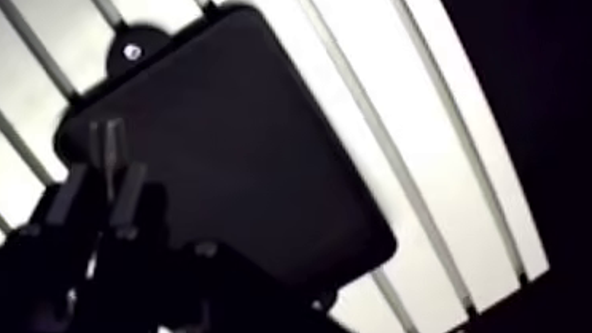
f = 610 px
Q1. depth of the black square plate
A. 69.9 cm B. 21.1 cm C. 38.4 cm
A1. C.

